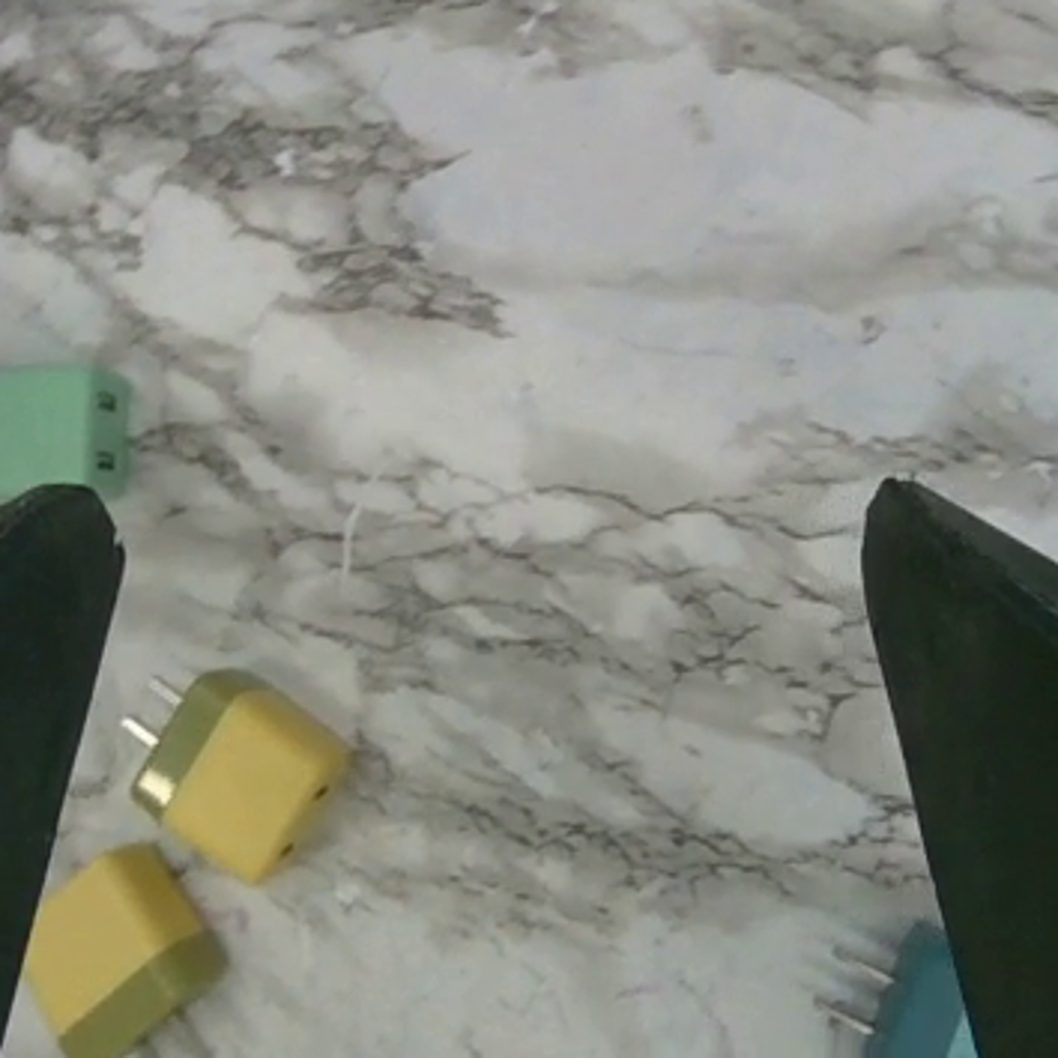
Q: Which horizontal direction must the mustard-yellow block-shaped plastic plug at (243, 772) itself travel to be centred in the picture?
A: right
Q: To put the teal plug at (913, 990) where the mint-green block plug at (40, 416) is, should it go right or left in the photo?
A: left
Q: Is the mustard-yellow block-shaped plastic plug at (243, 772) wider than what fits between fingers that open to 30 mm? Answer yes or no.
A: yes
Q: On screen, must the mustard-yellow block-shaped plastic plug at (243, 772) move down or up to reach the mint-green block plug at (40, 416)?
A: up
